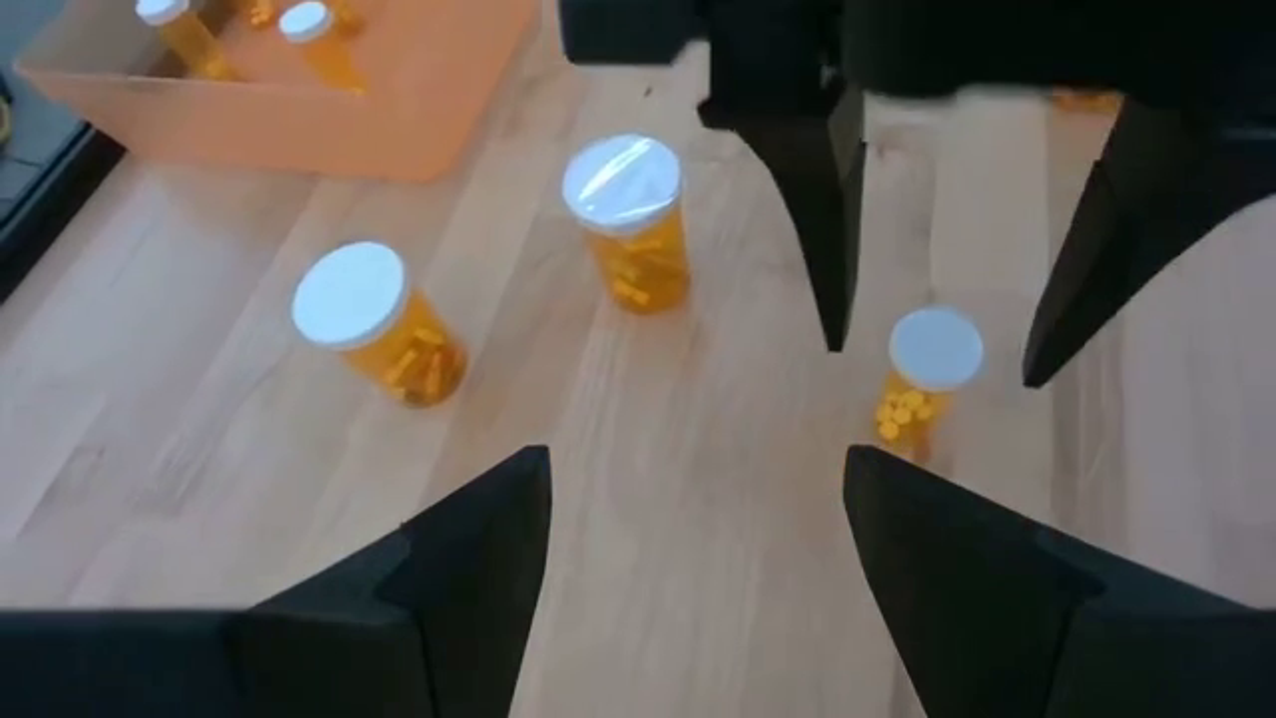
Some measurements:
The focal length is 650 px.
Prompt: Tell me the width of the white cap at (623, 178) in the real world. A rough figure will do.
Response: 2 inches

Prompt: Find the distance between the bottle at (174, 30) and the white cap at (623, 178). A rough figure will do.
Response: 13 inches

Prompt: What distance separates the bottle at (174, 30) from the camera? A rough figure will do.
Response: 15 inches

